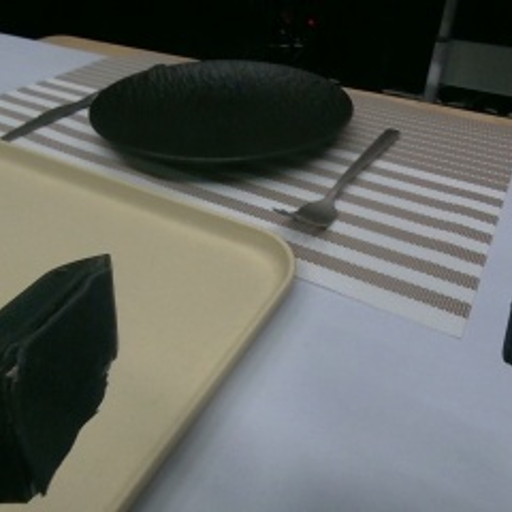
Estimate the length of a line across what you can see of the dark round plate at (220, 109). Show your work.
Physical size ≈ 20.1 cm
Opposite edges: (90, 113), (353, 113)
Size in pixels = 353 - 90 = 263 px
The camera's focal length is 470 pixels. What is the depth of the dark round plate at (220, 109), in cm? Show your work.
Distance = focal length · physical size / size in pixels = 470 · 20.1 / 263 = 35.9 cm
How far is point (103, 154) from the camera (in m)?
0.348
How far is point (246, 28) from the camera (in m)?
1.506
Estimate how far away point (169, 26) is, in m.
1.471
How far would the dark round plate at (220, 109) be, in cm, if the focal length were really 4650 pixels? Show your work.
Distance = focal length · physical size / size in pixels = 4650 · 20.1 / 263 = 355.4 cm
